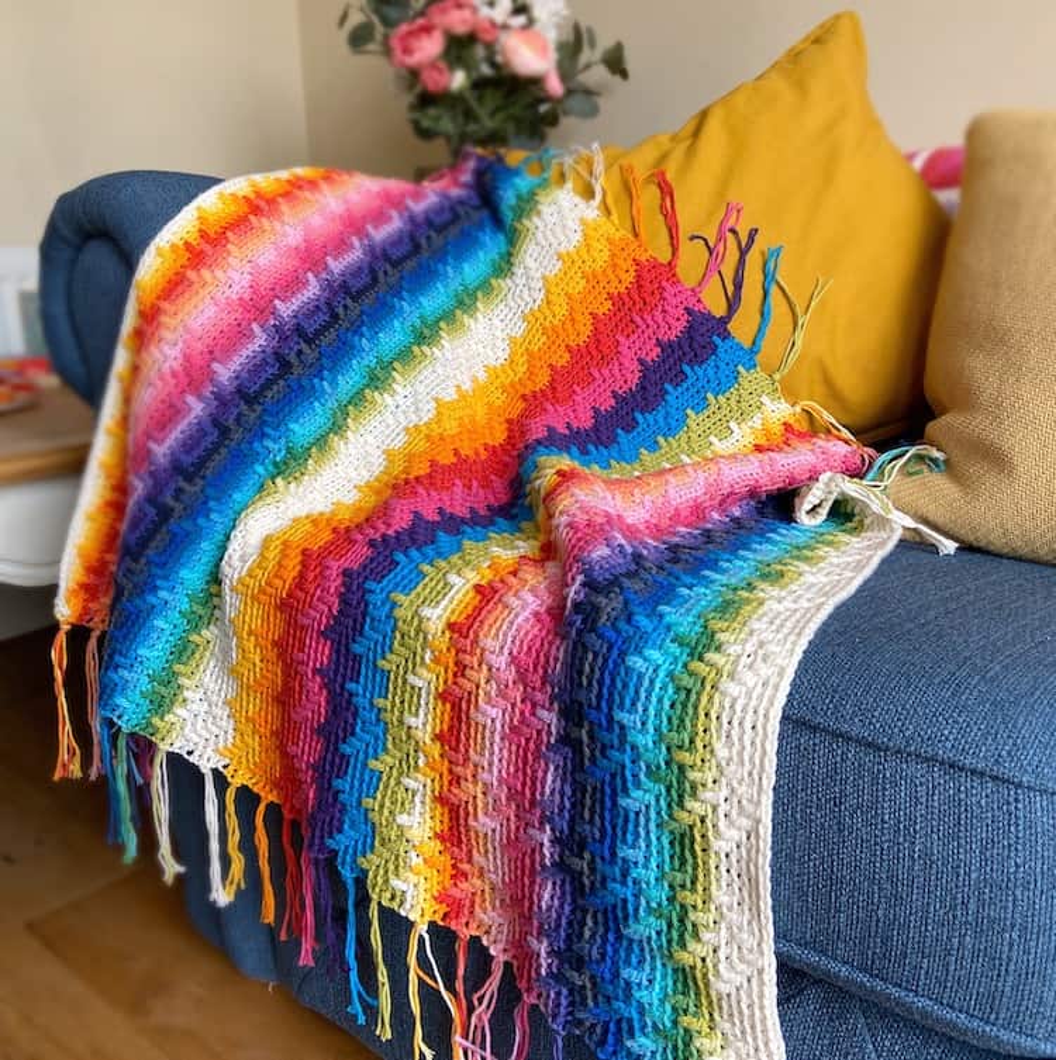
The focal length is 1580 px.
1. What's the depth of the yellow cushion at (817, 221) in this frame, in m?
1.55m, roughly.
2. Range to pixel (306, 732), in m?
About 1.31m from the camera.
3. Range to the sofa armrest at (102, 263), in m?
Close to 1.51m.
